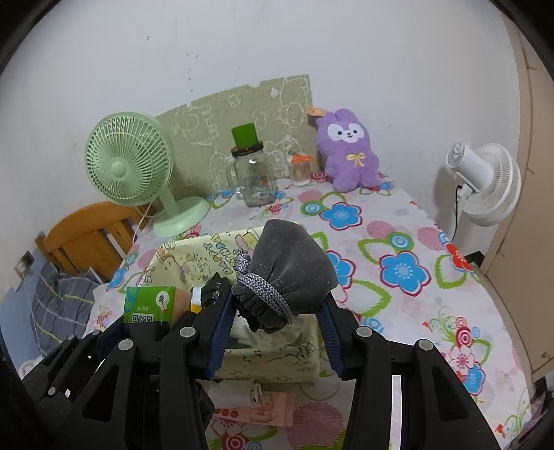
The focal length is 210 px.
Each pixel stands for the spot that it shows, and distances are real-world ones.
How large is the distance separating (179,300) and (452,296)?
31.8 cm

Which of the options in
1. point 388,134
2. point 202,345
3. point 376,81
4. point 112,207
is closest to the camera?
point 202,345

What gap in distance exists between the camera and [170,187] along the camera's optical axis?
1.611 feet

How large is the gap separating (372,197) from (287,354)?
0.400 m

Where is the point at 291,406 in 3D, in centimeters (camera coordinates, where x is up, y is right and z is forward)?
(-17.0, 1.6, 16.4)

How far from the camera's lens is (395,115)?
1.580ft

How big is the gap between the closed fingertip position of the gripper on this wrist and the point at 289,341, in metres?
0.039

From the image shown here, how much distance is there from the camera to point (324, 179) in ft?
1.763

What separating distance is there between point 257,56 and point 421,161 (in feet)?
1.983

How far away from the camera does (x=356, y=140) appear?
1.427 ft

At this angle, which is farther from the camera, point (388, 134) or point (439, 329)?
point (388, 134)

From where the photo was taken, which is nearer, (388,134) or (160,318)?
(160,318)

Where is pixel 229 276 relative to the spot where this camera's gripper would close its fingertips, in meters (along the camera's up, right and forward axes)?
(-0.017, -0.064, 0.155)

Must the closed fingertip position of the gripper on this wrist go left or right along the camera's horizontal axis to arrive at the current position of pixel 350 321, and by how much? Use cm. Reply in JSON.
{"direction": "right", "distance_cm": 3.2}

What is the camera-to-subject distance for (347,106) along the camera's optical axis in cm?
47.8

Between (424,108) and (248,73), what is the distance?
0.538 metres

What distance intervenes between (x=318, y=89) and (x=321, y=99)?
0.097 ft

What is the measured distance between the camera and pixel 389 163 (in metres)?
0.579

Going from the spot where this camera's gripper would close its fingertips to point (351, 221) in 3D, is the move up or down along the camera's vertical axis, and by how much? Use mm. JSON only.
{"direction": "up", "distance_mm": 67}

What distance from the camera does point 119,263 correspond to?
75.4 cm

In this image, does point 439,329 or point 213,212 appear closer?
point 439,329

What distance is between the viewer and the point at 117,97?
395mm

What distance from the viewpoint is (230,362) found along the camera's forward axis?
143 mm

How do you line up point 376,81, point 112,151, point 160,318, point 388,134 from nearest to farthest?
point 160,318
point 112,151
point 376,81
point 388,134

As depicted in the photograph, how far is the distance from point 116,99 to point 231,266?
621mm

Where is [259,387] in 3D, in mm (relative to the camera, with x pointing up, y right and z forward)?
(-155, -16, 181)

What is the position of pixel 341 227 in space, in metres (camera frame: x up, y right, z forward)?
(0.018, 0.120, 0.375)
